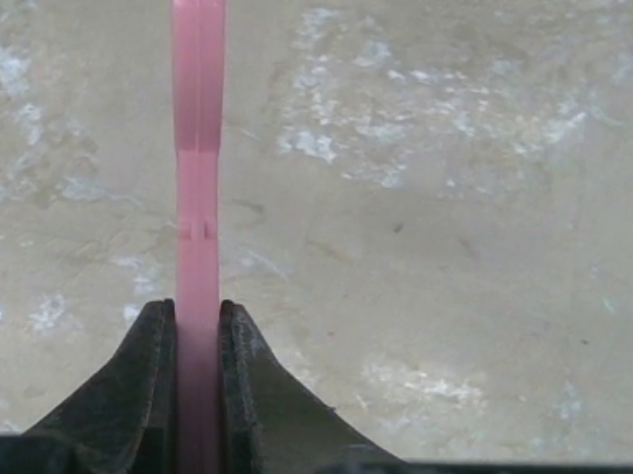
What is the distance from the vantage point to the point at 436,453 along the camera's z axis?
0.38 meters

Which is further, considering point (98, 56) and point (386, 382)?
point (386, 382)

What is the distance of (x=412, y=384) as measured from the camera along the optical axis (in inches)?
14.87

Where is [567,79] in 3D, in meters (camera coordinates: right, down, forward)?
(0.118, -0.075, 0.363)

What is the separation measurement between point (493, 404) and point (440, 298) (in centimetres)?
6.1

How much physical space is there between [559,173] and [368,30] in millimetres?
116

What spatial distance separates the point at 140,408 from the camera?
8.7 cm

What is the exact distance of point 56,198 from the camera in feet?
1.18

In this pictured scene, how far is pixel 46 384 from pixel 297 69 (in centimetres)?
21.3

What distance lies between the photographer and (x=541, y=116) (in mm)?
364

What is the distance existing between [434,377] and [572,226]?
101mm

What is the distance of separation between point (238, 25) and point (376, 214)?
11.7 centimetres

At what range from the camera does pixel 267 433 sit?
8.2 centimetres

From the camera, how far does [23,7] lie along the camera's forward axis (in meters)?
0.35

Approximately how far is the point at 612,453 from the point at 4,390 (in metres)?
0.32

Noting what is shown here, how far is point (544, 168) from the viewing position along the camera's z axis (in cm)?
36.7

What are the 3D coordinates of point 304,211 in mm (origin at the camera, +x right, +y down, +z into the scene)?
(-8, -13, 366)

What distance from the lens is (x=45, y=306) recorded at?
36.7 centimetres

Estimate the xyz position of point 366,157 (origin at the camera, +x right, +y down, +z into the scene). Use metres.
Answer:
(0.023, -0.040, 0.364)
